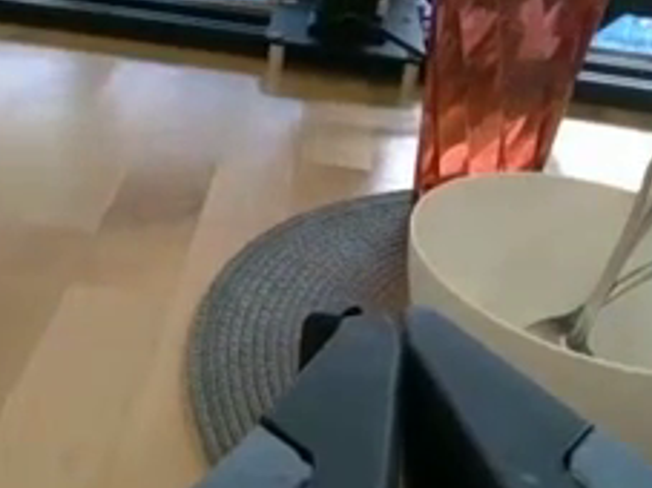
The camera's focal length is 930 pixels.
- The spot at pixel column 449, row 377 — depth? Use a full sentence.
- By my estimate, the spot at pixel column 449, row 377 is 85 mm from the camera.
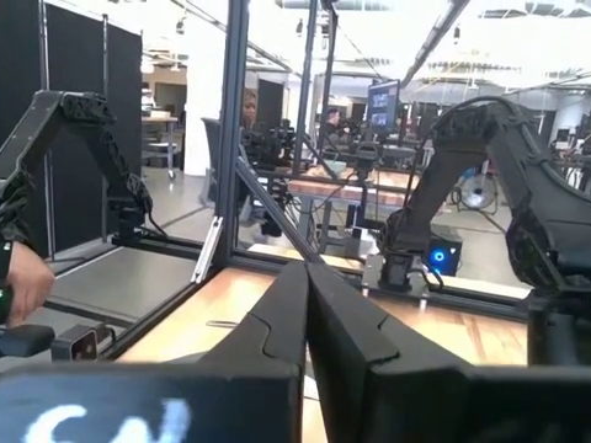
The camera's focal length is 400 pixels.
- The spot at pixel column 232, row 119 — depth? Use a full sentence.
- By my estimate, the spot at pixel column 232, row 119 is 796 mm from the camera.
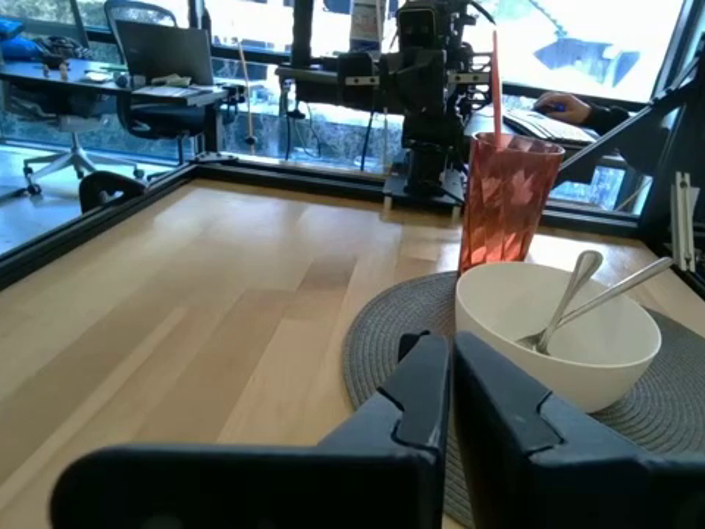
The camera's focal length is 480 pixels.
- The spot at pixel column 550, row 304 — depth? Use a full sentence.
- By my estimate, the spot at pixel column 550, row 304 is 428 mm from the camera.
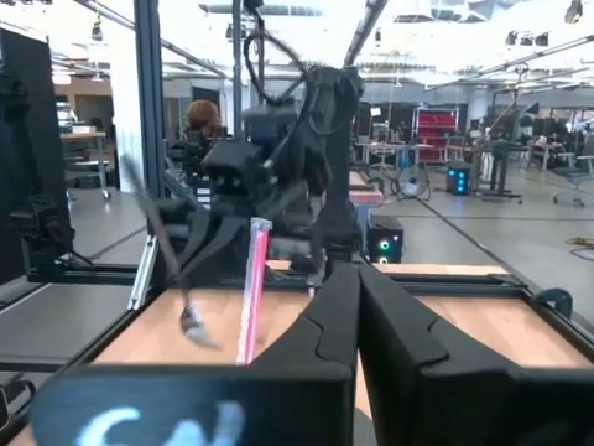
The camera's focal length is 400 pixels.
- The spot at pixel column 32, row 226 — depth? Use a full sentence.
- By my estimate, the spot at pixel column 32, row 226 is 844 mm from the camera.
